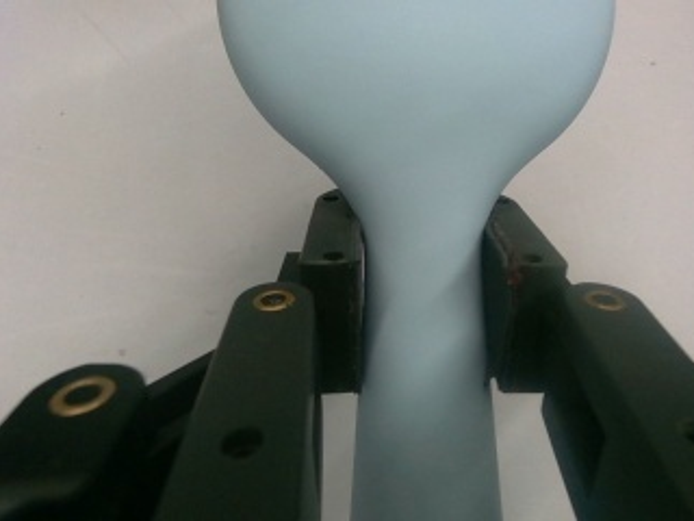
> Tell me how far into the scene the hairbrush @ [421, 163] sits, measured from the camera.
Around 8.1 cm.
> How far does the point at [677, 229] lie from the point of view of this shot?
Maybe 17.2 cm.
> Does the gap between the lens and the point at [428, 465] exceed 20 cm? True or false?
False
